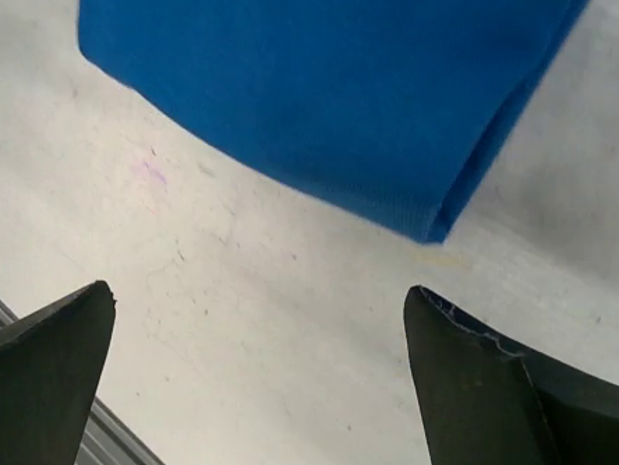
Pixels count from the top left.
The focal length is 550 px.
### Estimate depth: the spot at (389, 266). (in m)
0.227 m.

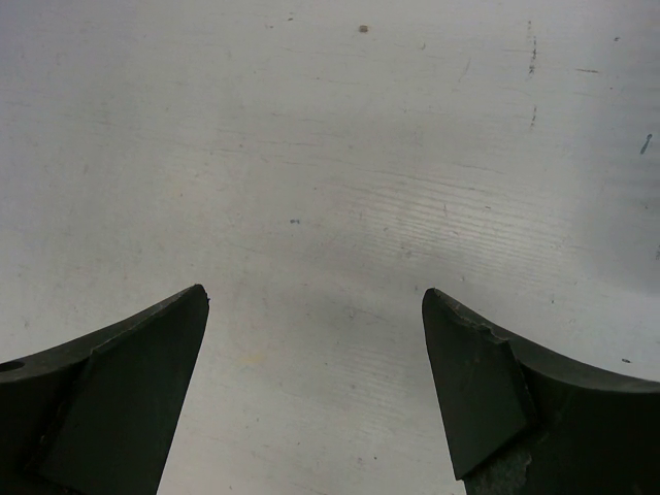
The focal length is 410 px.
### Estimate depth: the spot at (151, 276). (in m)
0.323 m.

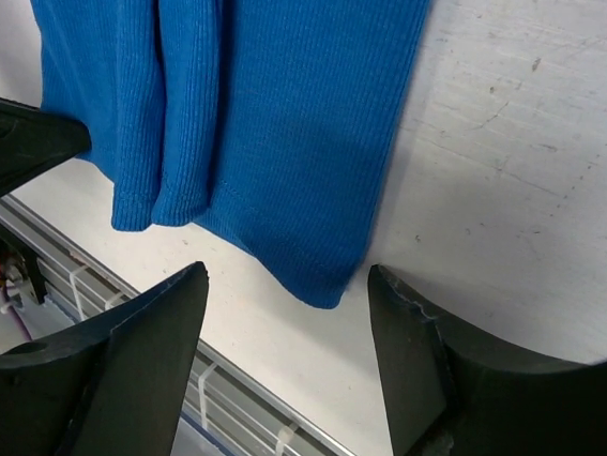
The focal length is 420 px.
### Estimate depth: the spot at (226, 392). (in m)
0.270 m.

